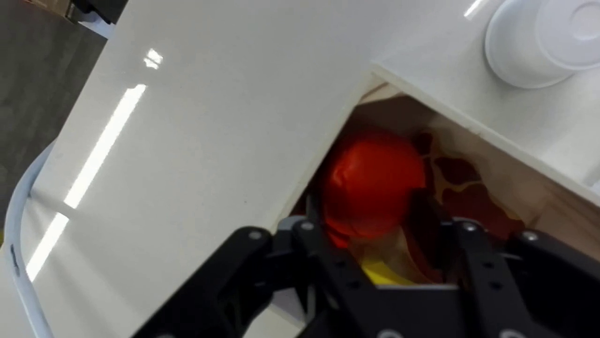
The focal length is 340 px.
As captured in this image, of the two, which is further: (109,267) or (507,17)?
(109,267)

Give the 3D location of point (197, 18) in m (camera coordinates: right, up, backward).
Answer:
(-0.064, 0.094, -0.212)

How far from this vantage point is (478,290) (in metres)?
0.085

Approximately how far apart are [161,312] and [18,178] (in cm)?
180.9

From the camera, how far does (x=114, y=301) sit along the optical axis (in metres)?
0.288

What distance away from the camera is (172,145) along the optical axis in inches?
9.40

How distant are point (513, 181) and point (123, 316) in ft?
1.011

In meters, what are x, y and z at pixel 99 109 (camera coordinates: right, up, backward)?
(-0.144, 0.043, -0.244)

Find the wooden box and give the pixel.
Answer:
(521,178)

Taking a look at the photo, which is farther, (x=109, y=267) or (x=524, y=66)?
(x=109, y=267)

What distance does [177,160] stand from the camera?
241 mm

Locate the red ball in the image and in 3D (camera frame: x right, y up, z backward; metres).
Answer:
[375, 178], at (0.035, -0.004, -0.164)

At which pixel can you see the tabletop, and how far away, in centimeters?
[201,155], 23.6 centimeters

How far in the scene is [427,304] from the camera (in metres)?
0.090

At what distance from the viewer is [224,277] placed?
96 millimetres

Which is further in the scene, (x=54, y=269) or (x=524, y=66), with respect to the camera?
(x=54, y=269)

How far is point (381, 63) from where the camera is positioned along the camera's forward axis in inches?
7.69

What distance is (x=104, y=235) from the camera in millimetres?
272

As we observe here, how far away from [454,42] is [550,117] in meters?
0.066

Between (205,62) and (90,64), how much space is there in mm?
1299
